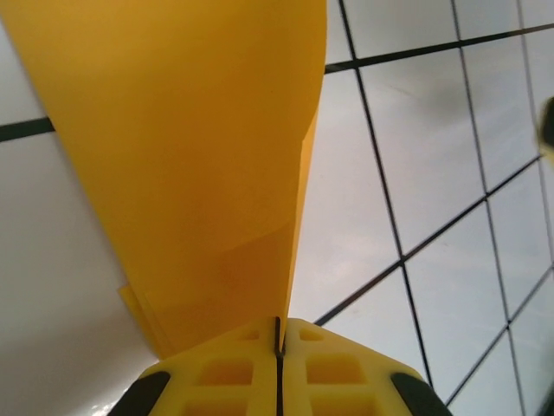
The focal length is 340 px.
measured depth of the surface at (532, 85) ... 275 millimeters
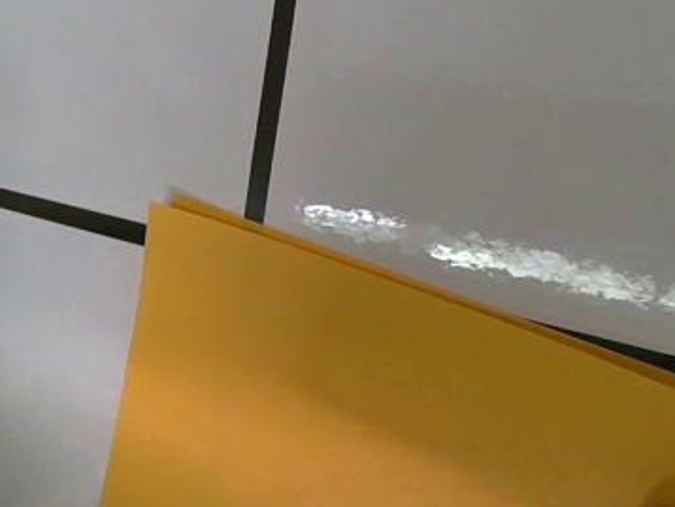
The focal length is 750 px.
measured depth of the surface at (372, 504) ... 110 millimeters
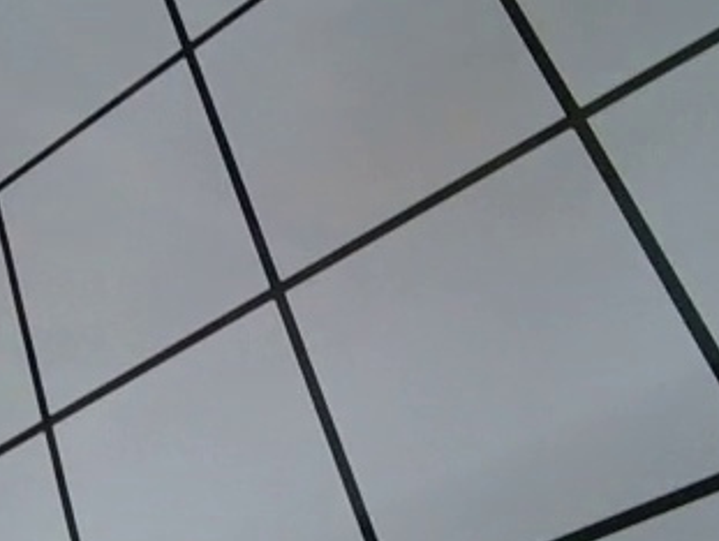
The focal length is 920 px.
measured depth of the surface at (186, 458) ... 282 millimeters
